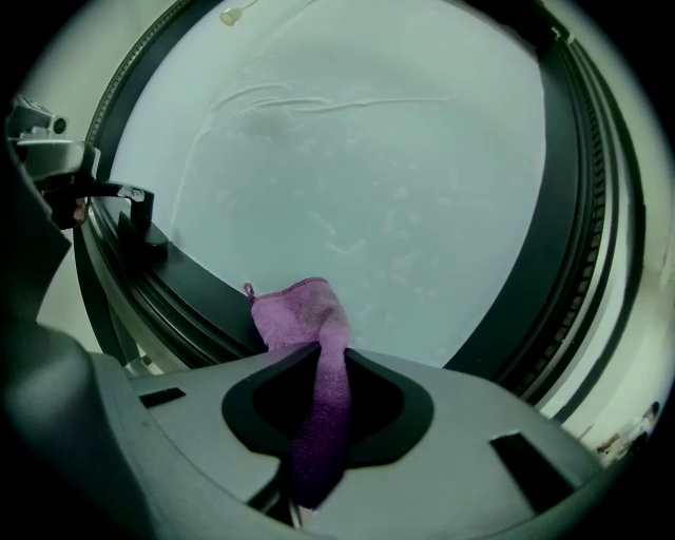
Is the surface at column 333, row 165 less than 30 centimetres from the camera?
yes
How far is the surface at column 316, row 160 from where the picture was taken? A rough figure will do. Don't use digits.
twelve centimetres
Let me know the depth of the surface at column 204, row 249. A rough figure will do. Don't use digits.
fifteen centimetres
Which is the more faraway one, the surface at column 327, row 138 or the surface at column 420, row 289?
the surface at column 420, row 289
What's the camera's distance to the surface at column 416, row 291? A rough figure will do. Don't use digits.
fourteen centimetres
